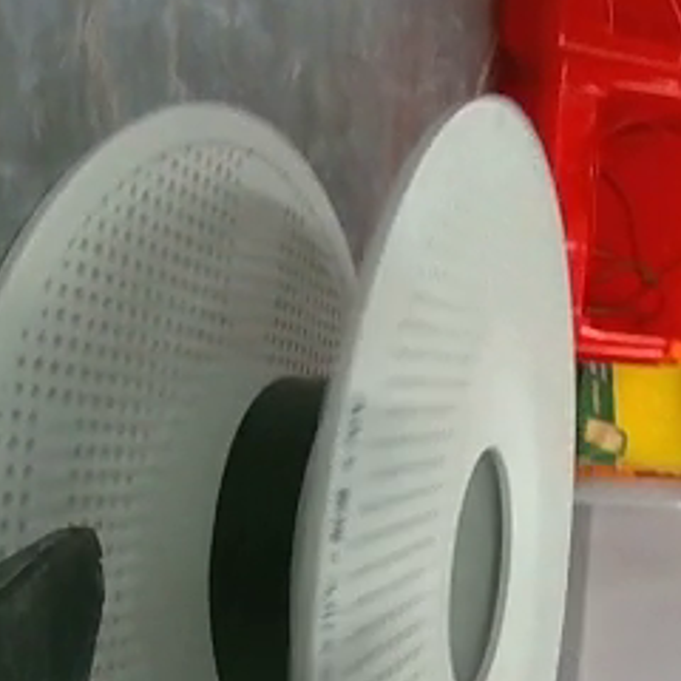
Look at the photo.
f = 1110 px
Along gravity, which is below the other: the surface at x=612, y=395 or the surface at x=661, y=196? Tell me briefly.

It's the surface at x=612, y=395.

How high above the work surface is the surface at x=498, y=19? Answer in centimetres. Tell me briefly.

It's 0.0 cm up.

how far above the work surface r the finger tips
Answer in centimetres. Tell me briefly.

I'd estimate 7.8 cm.

